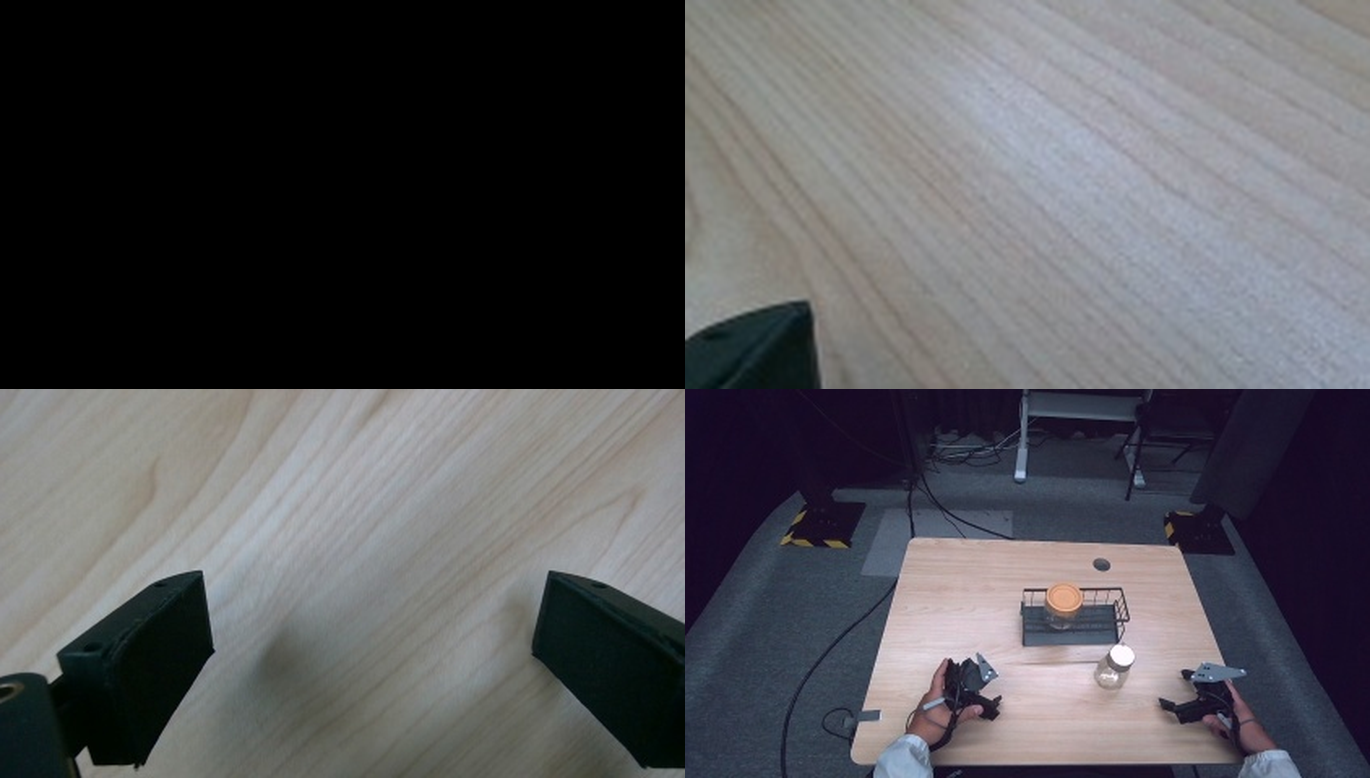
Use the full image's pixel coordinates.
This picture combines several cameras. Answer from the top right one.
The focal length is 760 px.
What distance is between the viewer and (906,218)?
11.4cm

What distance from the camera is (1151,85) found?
0.404 ft

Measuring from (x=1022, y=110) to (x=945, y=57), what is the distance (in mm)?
17

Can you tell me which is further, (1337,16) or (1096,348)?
(1337,16)

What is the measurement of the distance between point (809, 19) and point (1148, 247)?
2.86 inches

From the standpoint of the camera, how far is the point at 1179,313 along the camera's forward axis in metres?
0.101

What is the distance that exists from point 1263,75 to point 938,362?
0.068m

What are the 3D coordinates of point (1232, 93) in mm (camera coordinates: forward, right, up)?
(121, 33, 16)

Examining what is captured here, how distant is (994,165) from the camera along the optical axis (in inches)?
4.64

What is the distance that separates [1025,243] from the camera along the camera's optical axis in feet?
0.360

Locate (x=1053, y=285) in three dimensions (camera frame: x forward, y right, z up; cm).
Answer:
(10.6, 0.4, -1.3)

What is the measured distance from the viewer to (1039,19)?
133 mm

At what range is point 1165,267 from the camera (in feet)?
0.345

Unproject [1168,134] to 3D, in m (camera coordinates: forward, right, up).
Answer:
(0.118, 0.022, 0.009)

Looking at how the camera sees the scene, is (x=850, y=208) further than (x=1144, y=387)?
Yes

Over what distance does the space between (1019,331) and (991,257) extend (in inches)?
0.48

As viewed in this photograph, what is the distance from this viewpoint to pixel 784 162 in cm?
12.2

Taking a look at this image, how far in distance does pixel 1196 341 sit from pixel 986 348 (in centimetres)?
2.8

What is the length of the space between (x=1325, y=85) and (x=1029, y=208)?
0.052 metres

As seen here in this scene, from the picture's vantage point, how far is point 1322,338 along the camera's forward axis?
9.7cm

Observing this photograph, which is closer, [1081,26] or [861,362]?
[861,362]
